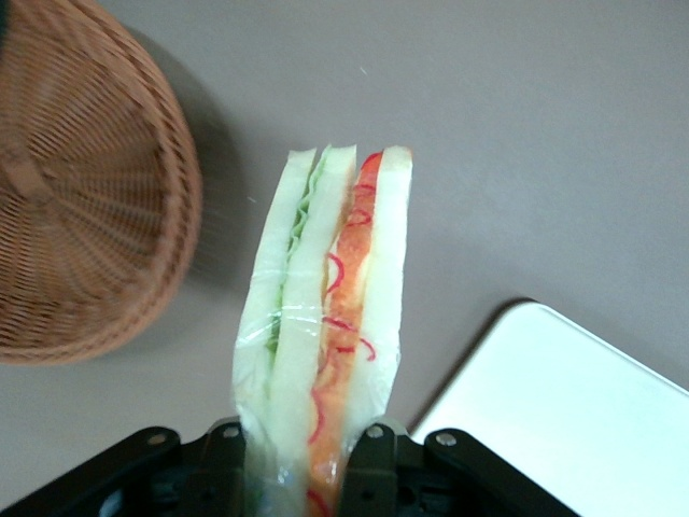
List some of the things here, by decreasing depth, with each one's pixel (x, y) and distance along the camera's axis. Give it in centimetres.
1. white rectangular tray: [601, 431], 43.4 cm
2. brown wicker basket: [100, 182], 34.0 cm

